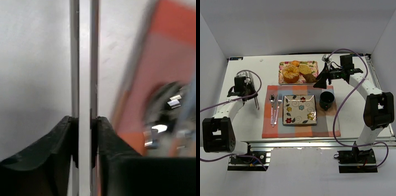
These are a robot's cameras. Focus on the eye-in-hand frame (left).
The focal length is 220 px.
approach-axis distance from fingertips to the thin metal knife at pixel (x=84, y=44) (inches) = 3.7
